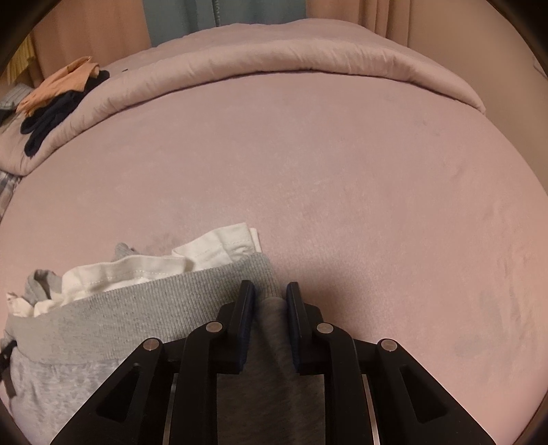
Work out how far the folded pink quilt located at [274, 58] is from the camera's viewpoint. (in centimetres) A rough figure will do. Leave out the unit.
28
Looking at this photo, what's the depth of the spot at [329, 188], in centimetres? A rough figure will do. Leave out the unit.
16
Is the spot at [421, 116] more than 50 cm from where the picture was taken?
No.
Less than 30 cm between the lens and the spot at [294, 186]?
Yes.
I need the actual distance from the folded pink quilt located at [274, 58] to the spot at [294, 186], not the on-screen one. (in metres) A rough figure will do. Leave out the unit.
0.31
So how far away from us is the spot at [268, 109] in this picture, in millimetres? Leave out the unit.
234
